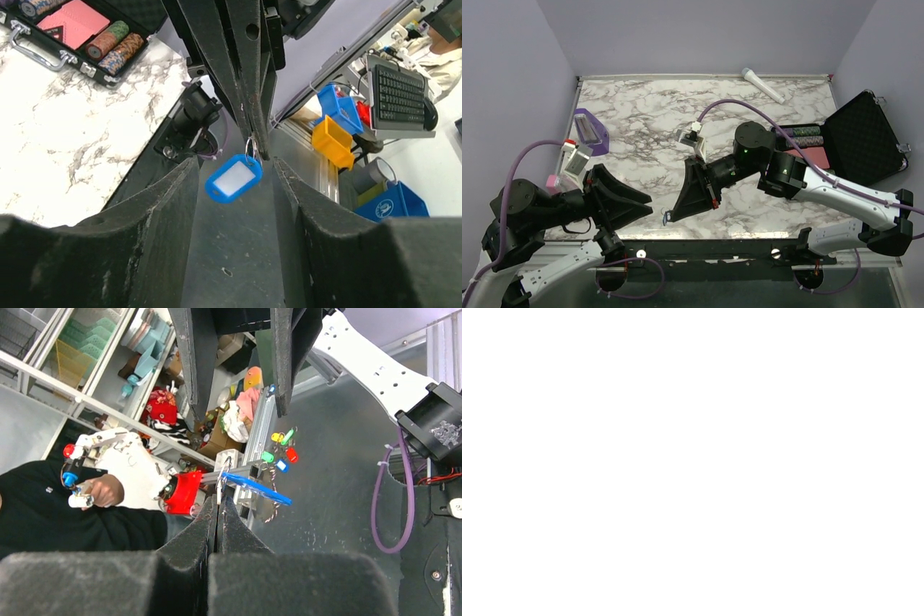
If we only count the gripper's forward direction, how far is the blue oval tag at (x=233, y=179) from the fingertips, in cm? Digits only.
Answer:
1.0
